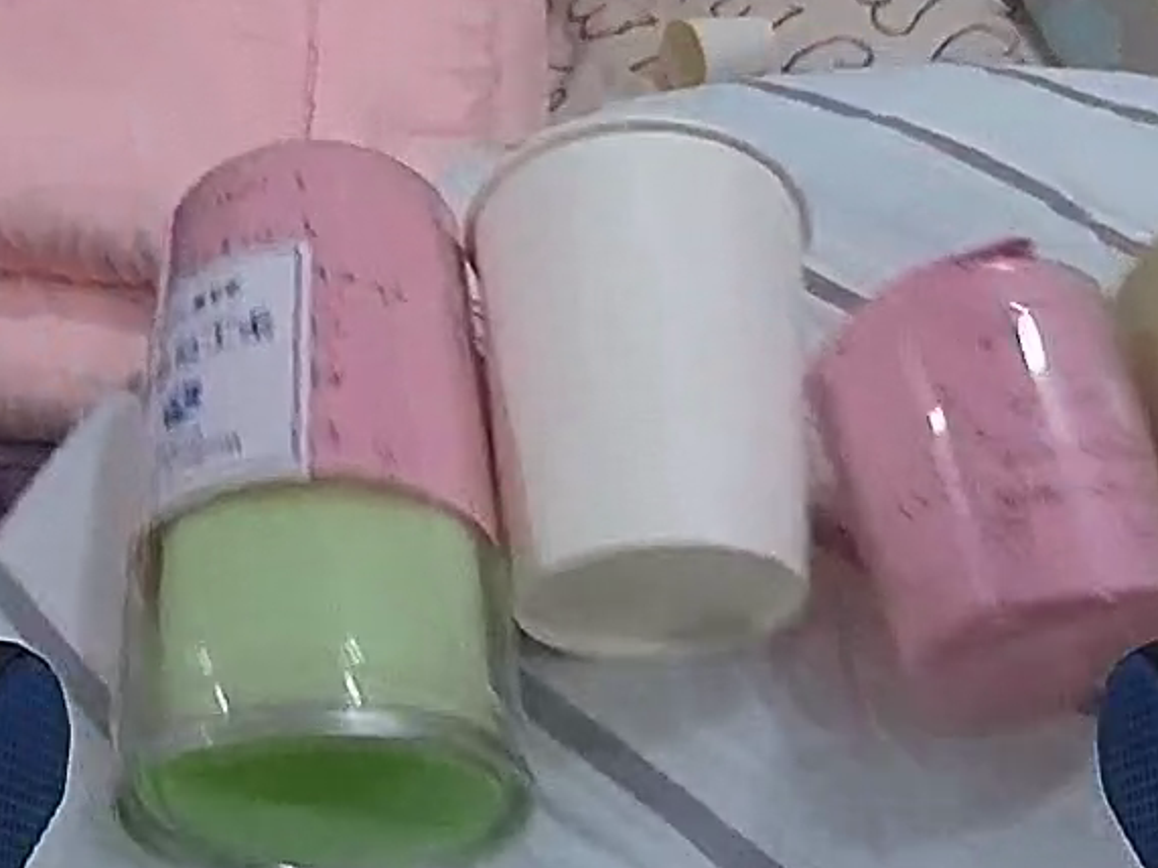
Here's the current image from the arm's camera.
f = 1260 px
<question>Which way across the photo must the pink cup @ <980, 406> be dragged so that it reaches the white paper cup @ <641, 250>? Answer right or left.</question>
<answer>left</answer>
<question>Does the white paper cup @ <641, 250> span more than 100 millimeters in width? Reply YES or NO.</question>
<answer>NO</answer>
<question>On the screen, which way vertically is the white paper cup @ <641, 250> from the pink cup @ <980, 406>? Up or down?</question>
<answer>up</answer>
